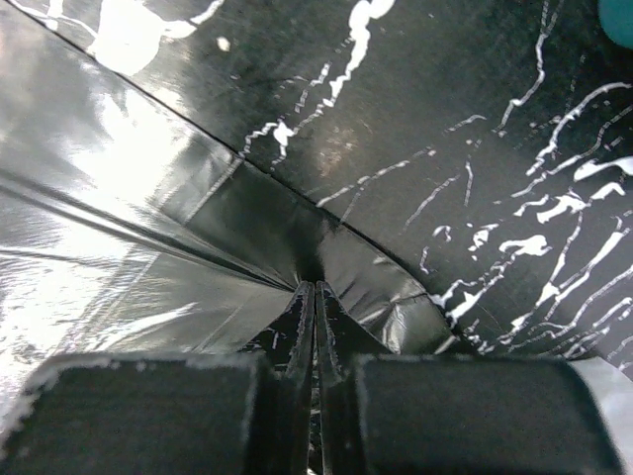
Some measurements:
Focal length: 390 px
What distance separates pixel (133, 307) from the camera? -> 14.2 centimetres.
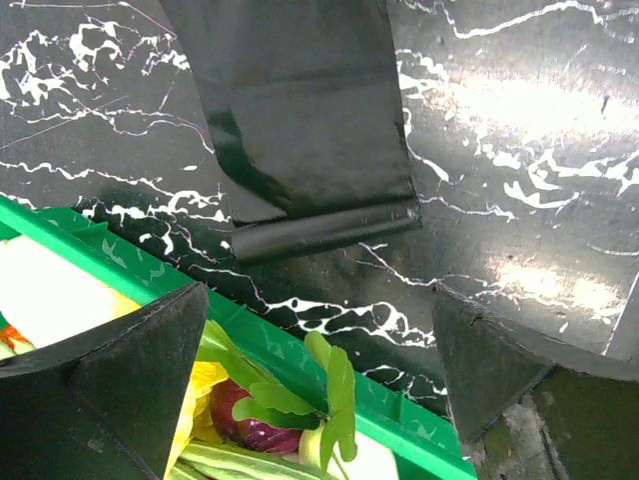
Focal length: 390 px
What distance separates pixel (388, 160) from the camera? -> 24.2 centimetres.
